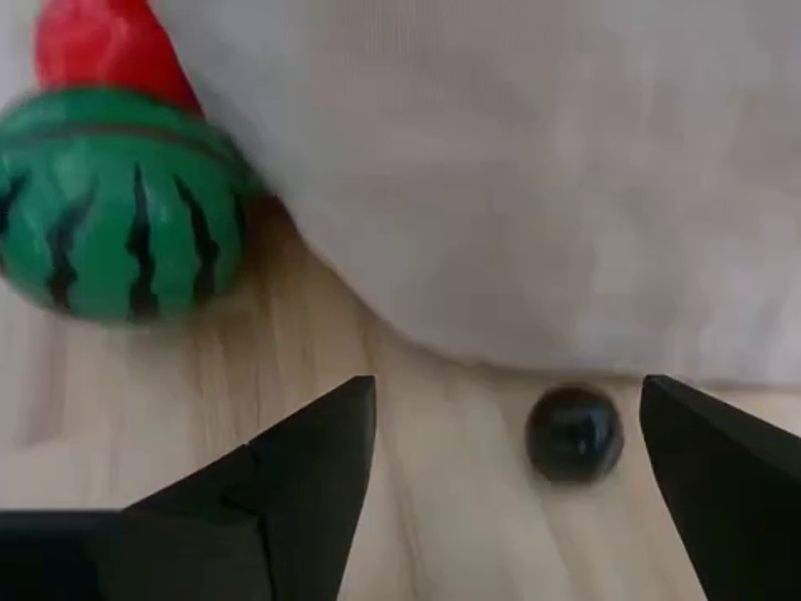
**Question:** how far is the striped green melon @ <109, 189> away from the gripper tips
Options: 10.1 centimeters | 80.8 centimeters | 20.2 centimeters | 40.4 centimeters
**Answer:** 10.1 centimeters

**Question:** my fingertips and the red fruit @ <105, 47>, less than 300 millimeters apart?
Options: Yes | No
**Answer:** Yes

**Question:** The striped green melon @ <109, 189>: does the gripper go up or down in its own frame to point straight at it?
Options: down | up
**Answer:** up

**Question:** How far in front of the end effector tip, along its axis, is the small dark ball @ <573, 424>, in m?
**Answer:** 0.017 meters

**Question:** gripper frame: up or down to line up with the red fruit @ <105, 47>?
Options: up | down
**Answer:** up

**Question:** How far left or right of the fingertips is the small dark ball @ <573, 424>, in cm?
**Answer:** 1.4 centimeters right

